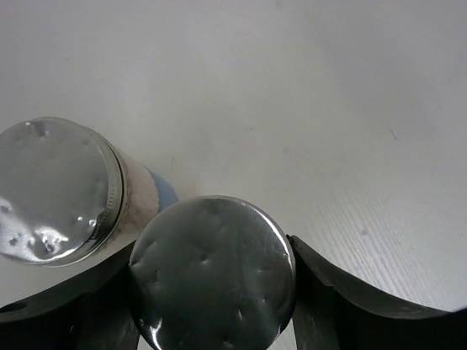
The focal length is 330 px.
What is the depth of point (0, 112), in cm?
29.8
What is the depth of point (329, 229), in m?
0.262
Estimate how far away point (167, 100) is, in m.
0.287
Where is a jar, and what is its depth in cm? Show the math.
Position in the image: (211, 267)
Opposite edges: (131, 284), (295, 284)
Size in the image = 295 - 131 = 164 px
True size: about 5.2 cm
Distance = focal length * true size / size in the image = 330 * 5.2 / 164 = 10.5 cm
